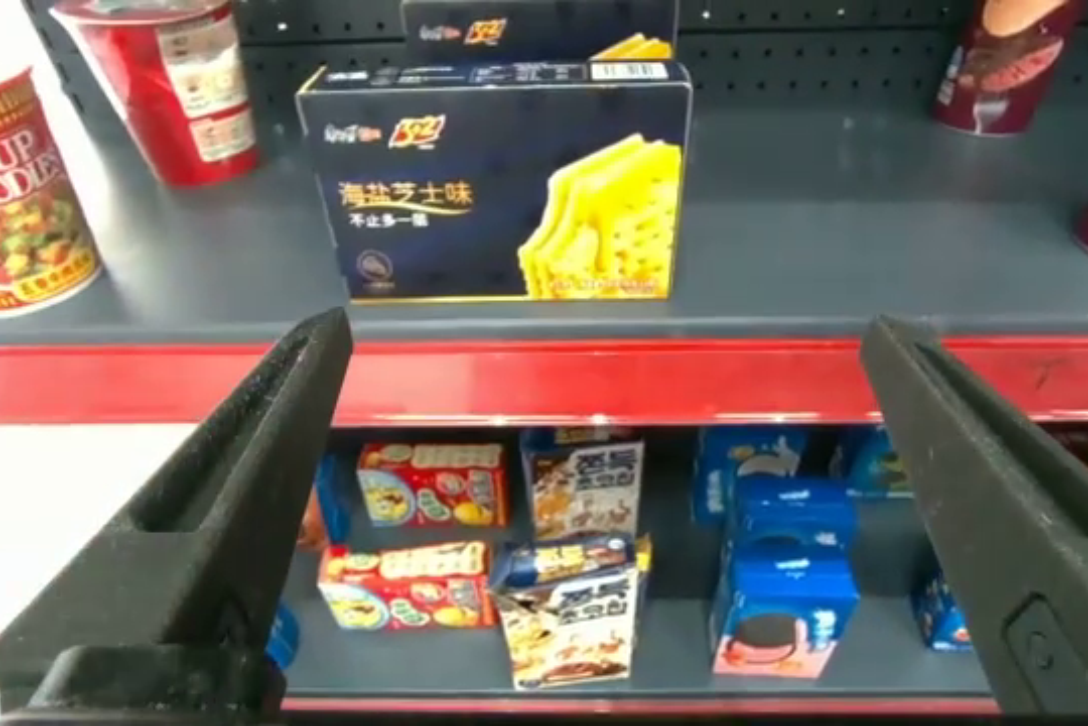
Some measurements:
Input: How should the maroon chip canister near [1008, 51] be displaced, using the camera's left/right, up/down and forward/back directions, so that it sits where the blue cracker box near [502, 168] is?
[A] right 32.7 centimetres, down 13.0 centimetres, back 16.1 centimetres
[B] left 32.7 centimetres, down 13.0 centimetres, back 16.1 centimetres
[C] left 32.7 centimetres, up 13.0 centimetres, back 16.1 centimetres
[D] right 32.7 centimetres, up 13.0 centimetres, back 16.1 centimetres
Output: [B] left 32.7 centimetres, down 13.0 centimetres, back 16.1 centimetres
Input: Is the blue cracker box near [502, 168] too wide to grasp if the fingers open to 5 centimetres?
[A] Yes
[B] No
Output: [A] Yes
